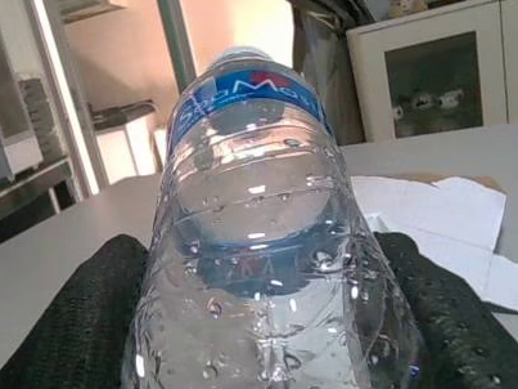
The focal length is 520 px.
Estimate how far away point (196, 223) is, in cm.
9.0
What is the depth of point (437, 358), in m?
0.064
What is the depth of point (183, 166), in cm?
10.7
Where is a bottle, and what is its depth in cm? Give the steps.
Location: (273, 367)
Edges: (143, 287), (396, 287)
Size in the image = 396 - 143 = 253 px
Physical size ≈ 3.8 cm
Depth = focal length × physical size / size in the image = 520 × 3.8 / 253 = 7.8 cm
